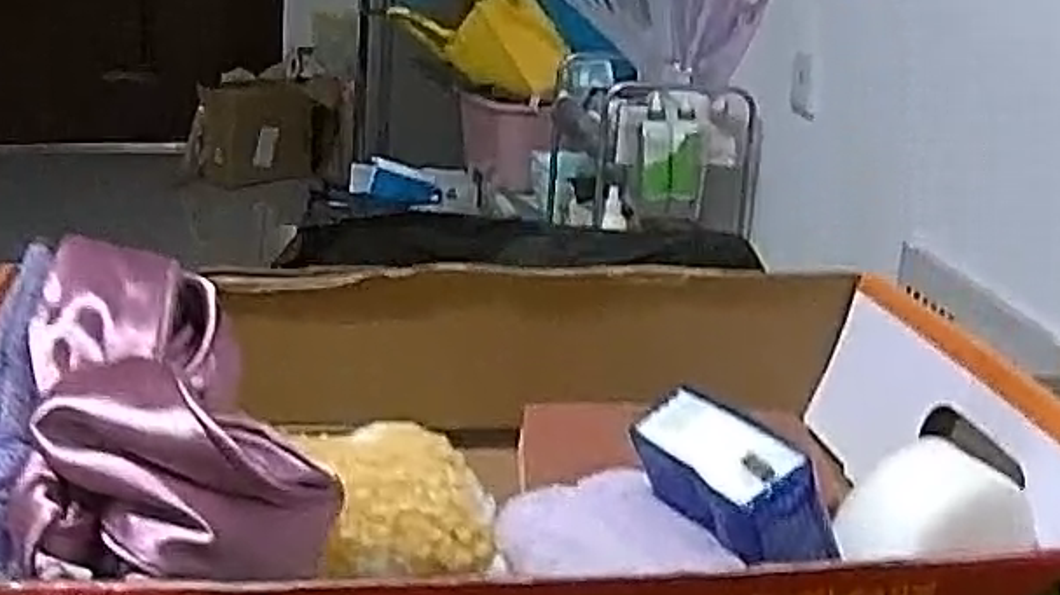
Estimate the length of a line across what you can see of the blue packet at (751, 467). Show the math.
Actual size ≈ 3.0 cm
Opposite edges: (705, 529), (776, 434)
Size in pixels = √((776 − 705)² + (529 − 434)²) = 119 px
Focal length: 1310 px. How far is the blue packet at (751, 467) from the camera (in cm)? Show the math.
Depth = focal length × actual size / size in pixels = 1310 × 3.0 / 119 = 33.0 cm
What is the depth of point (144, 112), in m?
4.601
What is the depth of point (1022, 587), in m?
0.282
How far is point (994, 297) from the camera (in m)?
1.301
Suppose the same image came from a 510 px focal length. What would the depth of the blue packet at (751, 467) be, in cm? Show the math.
Depth = focal length × actual size / size in pixels = 510 × 3.0 / 119 = 12.9 cm
